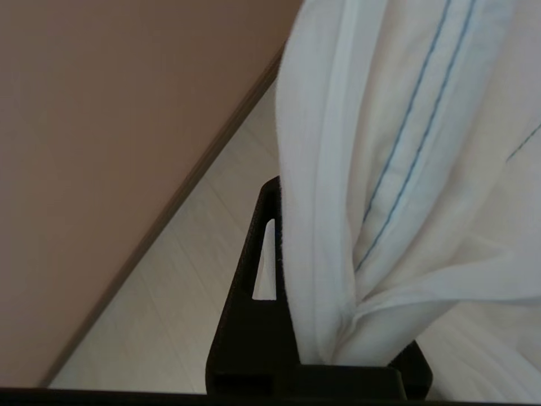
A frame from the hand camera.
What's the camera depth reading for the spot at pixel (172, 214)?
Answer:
110.4cm
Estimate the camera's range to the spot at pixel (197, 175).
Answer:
106.8cm
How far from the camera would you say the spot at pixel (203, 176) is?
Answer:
105.9cm
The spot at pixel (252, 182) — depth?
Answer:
92.9cm
